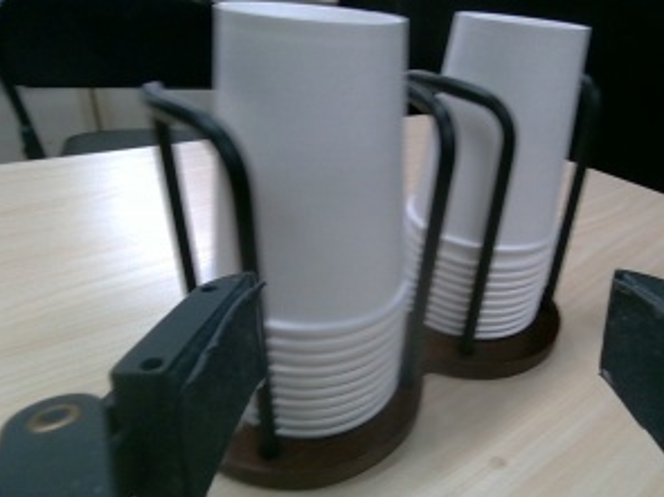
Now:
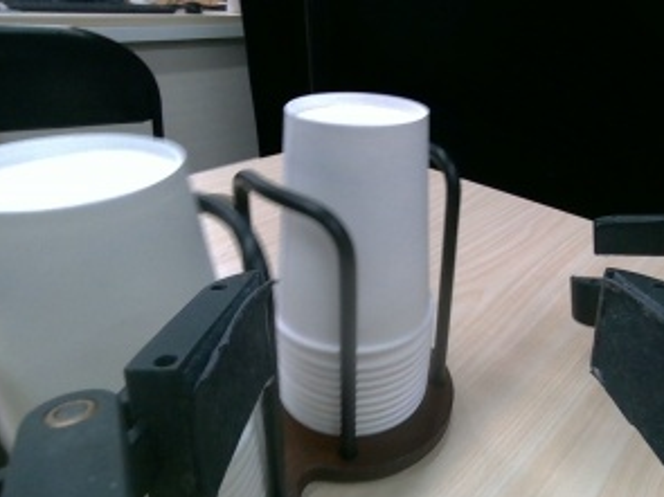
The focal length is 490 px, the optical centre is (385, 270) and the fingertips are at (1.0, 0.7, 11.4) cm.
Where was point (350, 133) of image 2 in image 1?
[522, 32]
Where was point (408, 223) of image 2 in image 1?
[558, 129]
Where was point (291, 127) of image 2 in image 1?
[463, 26]
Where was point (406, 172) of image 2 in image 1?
[565, 76]
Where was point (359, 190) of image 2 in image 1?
[523, 84]
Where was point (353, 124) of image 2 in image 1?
[526, 24]
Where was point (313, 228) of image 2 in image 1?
[480, 119]
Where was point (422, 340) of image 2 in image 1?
[547, 254]
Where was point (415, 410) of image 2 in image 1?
[527, 325]
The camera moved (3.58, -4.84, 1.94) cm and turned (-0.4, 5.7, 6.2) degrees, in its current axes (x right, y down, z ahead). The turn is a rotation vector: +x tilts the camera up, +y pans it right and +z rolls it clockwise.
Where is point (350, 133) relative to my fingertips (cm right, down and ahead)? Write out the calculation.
Same point in image 1: (522, 32)
Lens distortion: small
Without the rotation = (522, 32) rotated by (0.4, -5.7, -6.2) degrees = (445, 22)
Disparity in y = 22 − 133 = -111 px
Pixels from centre = 22 − 270 = -248 px
Depth = (focal length × move down − pixels from centre × move ahead) ÷ disparity = (490 × (-4.84) − (-248) × 1.94) ÷ (-111) = (-2371.6 − (-481.12)) ÷ (-111) = -1890.48 ÷ (-111) = 17.0 cm
Right of the camera = (x − centre x) × depth ÷ focal length = (350 − 385) × 17.0 ÷ 490 = -1.2 cm
Down from the camera = (y − centre y) × depth ÷ focal length = (133 − 270) × 17.0 ÷ 490 = -4.8 cm
From the fingertips = (right, down, depth) − fingertips = (-1.2, -4.8, 17.0) − (1.0, 0.7, 11.4) = (-2.2, -5.5, 5.6) cm
Is that point where the fingertips would close? no
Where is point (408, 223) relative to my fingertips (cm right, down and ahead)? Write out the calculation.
Same point in image 1: (558, 129)
Lens distortion: small
Without the rotation = (558, 129) rotated by (0.4, -5.7, -6.2) degrees = (489, 114)
Disparity in y = 114 − 223 = -109 px
Pixels from centre = 114 − 270 = -156 px
Depth = (focal length × move down − pixels from centre × move ahead) ÷ disparity = (490 × (-4.84) − (-156) × 1.94) ÷ (-109) = (-2371.6 − (-302.64)) ÷ (-109) = -2068.96 ÷ (-109) = 19.0 cm
Right of the camera = (x − centre x) × depth ÷ focal length = (408 − 385) × 19.0 ÷ 490 = 0.9 cm
Down from the camera = (y − centre y) × depth ÷ focal length = (223 − 270) × 19.0 ÷ 490 = -1.8 cm
From the fingertips = (right, down, depth) − fingertips = (0.9, -1.8, 19.0) − (1.0, 0.7, 11.4) = (-0.1, -2.5, 7.6) cm
Is that point where the fingertips would close? no
